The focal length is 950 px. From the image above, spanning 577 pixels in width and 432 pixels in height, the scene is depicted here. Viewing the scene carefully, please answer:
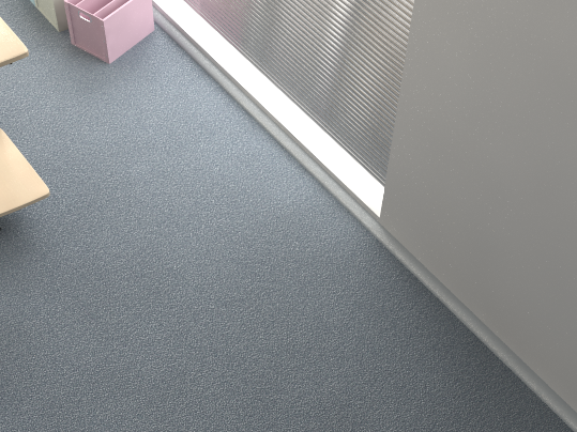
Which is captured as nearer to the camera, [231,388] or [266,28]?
[231,388]

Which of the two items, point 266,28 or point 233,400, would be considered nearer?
point 233,400

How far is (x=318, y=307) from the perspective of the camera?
2767 millimetres

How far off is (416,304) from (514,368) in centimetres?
34

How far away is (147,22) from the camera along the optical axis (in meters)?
3.50

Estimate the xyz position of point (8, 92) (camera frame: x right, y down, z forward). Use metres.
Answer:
(-0.97, -0.43, 3.31)

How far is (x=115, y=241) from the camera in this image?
290 centimetres

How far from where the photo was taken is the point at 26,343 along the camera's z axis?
2.66 m

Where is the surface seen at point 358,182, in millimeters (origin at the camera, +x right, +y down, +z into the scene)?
(223, -108, 3021)

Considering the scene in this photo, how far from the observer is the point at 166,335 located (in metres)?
2.69

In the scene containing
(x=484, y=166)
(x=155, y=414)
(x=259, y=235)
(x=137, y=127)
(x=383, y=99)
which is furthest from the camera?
(x=137, y=127)

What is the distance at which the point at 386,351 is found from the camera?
8.78 feet

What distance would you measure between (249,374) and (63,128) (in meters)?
1.14

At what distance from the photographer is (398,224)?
112 inches

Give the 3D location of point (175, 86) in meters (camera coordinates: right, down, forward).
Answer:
(-0.40, -0.46, 3.36)

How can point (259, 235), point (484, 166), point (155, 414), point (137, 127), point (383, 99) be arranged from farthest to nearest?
point (137, 127), point (259, 235), point (383, 99), point (155, 414), point (484, 166)

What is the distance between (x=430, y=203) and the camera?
2.65 meters

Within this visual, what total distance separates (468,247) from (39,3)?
1.94 meters

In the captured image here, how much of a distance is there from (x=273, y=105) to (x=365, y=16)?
0.69 metres

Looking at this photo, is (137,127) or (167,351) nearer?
(167,351)

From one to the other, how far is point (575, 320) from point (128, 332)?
47.9 inches

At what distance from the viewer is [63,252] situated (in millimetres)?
2868

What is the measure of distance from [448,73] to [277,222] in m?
0.86
